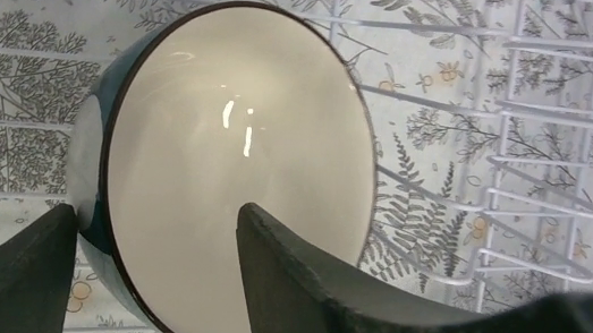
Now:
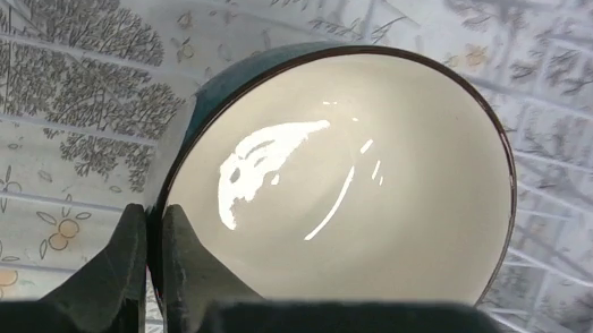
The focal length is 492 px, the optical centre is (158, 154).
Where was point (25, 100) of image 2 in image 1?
[25, 177]
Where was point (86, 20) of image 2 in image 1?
[71, 98]
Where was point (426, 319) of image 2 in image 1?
on the gripper
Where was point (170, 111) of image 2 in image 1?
hidden
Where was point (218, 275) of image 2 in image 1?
on the gripper
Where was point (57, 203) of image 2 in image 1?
hidden
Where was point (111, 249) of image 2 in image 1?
on the gripper
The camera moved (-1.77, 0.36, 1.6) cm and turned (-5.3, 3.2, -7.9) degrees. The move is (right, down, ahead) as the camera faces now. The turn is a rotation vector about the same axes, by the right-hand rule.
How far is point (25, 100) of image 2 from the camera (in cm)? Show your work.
Match in image 1: (25, 177)
Lens distortion: small
Corrected for the turn = (25, 177) rotated by (5.3, -3.2, 7.9) degrees = (-4, 111)
Disparity in x = -4 - 25 = -29 px
Pixels from centre = -4 - 158 = -162 px
Depth = (focal length × move right - pixels from centre × move ahead) / disparity = (492 × (-1.77) - (-162) × 1.6) / (-29) = (-870.84 - (-259.2)) / (-29) = -611.64 / (-29) = 21.1 cm
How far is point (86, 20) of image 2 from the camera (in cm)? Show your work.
Match in image 1: (71, 98)
Lens distortion: small
Corrected for the turn = (71, 98) rotated by (5.3, -3.2, 7.9) degrees = (53, 37)
Disparity in x = 53 - 86 = -33 px
Pixels from centre = 53 - 158 = -105 px
Depth = (focal length × move right - pixels from centre × move ahead) / disparity = (492 × (-1.77) - (-105) × 1.6) / (-33) = (-870.84 - (-168)) / (-33) = -702.84 / (-33) = 21.3 cm
